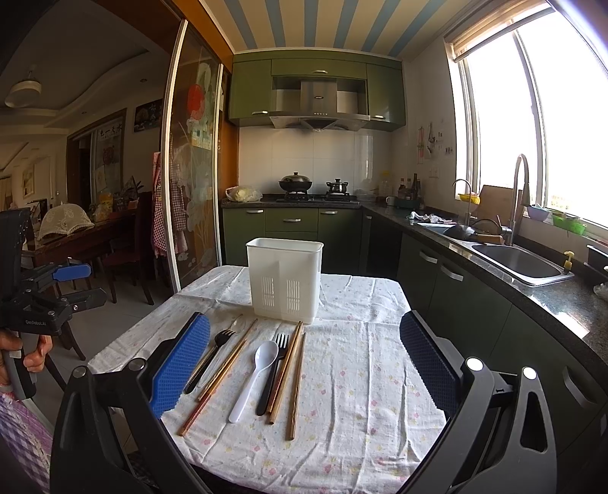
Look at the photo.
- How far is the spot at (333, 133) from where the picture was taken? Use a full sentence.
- From the look of it, the spot at (333, 133) is 2.32 m from the camera.
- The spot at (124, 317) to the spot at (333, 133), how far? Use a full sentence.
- The straight-line distance between the spot at (124, 317) and the spot at (333, 133) is 2.71 m.
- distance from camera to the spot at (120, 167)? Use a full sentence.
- The camera is separated from the spot at (120, 167) by 2.41 m.
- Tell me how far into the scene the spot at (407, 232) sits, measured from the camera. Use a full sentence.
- Relative to the camera, the spot at (407, 232) sits at a depth of 1.08 m.
